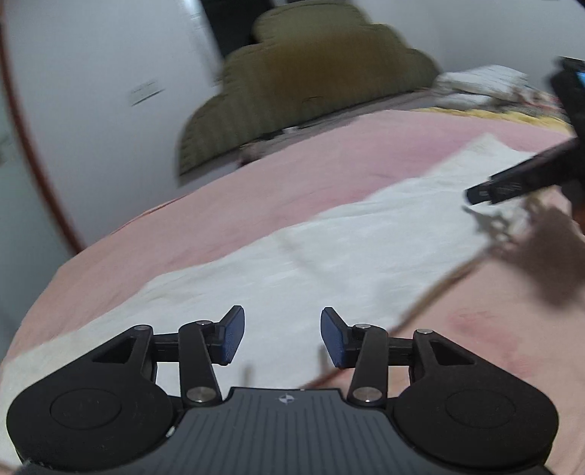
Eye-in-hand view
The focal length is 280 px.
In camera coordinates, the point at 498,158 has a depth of 35 centimetres.
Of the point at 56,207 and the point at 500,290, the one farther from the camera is the point at 56,207.
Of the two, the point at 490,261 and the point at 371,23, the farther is the point at 371,23.
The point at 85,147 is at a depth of 127 centimetres.
